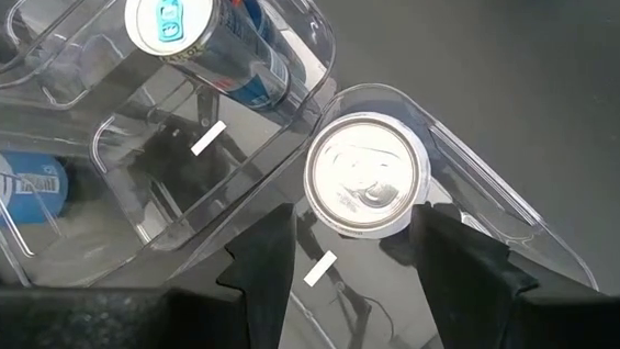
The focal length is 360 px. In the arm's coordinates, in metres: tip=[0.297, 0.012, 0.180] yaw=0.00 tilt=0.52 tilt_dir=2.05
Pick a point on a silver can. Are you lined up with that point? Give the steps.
Silver can: pixel (364, 175)
Going straight down, the gripper lands at: (376, 206)
Error right in the image: about -0.005 m
Error up in the image: about 0.014 m
Image right, in the arm's axes = (cos(yaw), sin(yaw)) = (cos(0.00), sin(0.00)) = (1.000, 0.000)
Image up, in the arm's axes = (-sin(yaw), cos(yaw)) = (0.000, 1.000)
Move = error right * image right + error up * image up = -0.005 * (1.000, 0.000) + 0.014 * (0.000, 1.000) = (-0.005, 0.014) m
Goal = tip + move = (0.297, 0.012) + (-0.005, 0.014) = (0.292, 0.026) m
Distance to move = sqrt((-0.005)^2 + 0.014^2) = 0.015 m
Lined up (within 0.02 m)? 0.015 < 0.02, so yes
